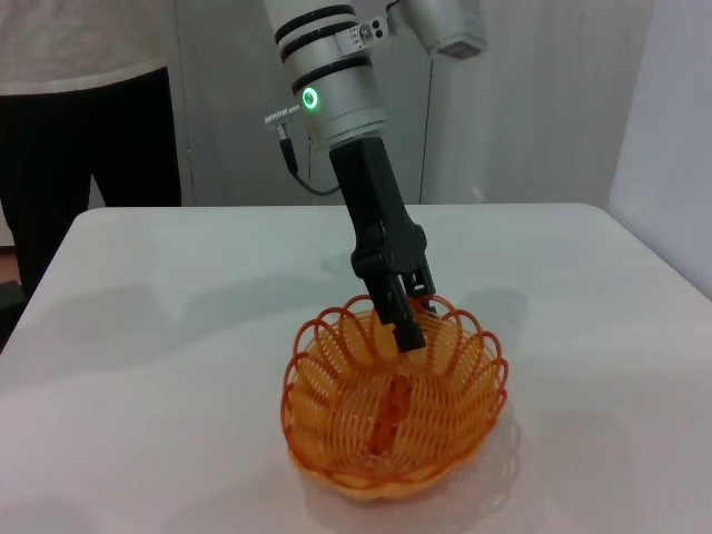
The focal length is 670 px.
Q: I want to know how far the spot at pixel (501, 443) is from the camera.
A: 17.7 in
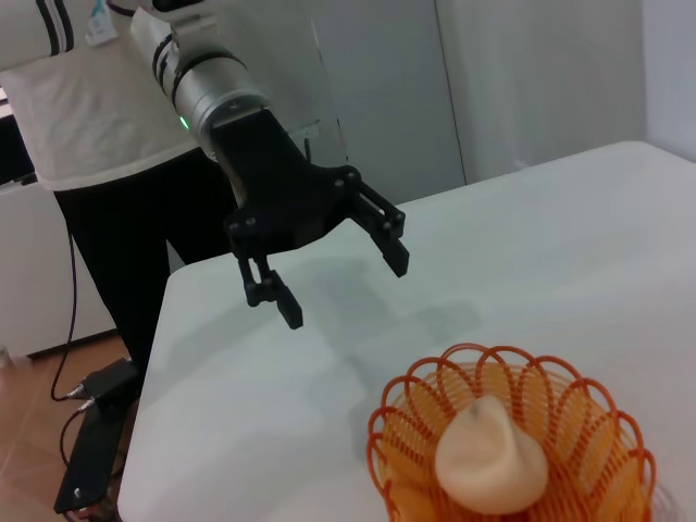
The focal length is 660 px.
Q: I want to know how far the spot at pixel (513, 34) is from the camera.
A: 46.4 in
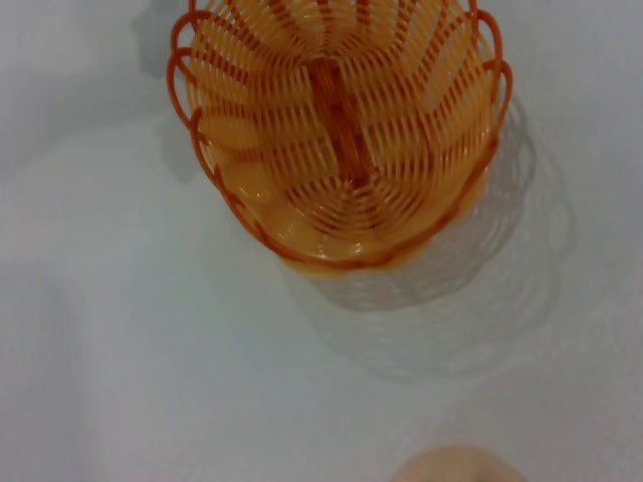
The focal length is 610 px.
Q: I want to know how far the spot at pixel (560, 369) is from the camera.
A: 9.5 in
